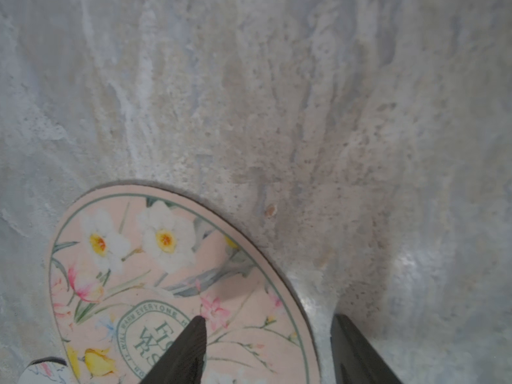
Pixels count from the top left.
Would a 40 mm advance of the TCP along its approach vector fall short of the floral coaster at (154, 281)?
No
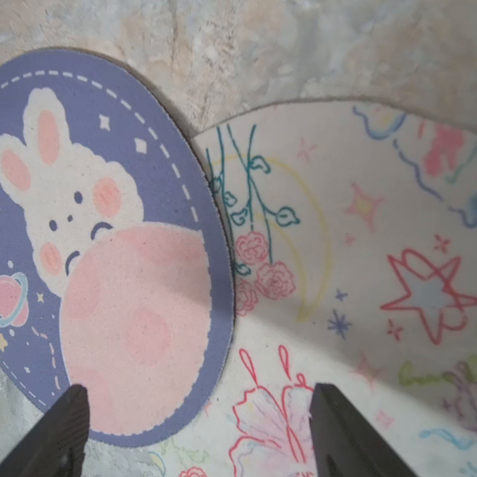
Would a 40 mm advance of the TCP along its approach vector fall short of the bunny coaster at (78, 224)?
Yes
